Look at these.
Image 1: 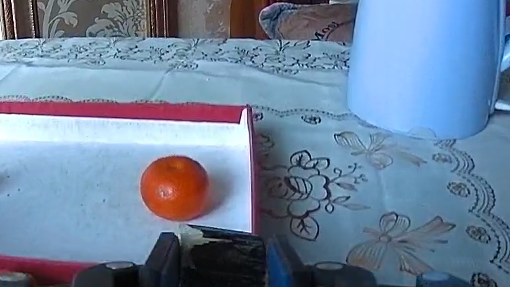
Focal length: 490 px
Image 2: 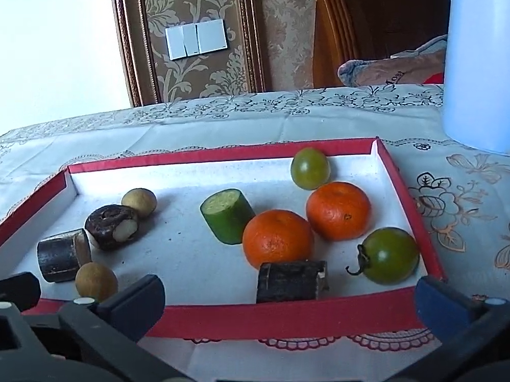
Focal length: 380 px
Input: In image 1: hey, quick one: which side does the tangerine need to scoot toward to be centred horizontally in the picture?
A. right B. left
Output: A. right
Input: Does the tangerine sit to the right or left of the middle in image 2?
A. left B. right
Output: B. right
